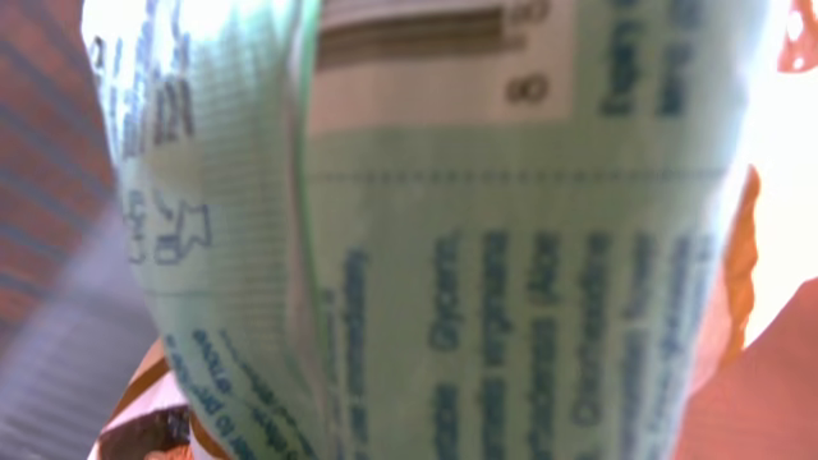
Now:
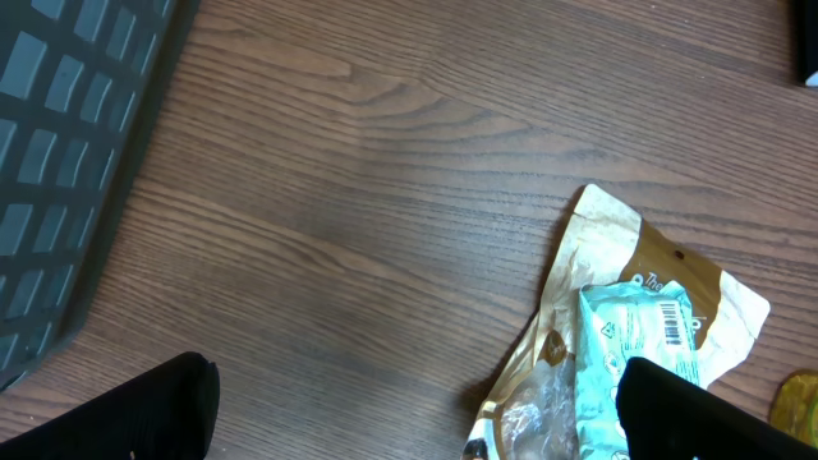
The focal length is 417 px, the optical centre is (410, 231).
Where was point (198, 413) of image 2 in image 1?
on the gripper
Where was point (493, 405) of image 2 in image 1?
out of view
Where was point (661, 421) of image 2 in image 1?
on the gripper
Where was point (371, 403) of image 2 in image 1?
out of view
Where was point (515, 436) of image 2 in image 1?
out of view
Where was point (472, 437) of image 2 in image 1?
out of view
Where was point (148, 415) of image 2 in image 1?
on the gripper
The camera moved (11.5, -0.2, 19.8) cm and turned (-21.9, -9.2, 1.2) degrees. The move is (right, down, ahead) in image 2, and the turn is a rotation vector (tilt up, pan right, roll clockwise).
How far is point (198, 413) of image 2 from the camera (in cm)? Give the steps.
Match in image 1: it moves with the camera, so can't triangulate
Depth ≈ 9.2 cm
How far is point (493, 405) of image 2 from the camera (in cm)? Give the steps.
Match in image 1: out of view, so can't triangulate
Depth ≈ 25.2 cm
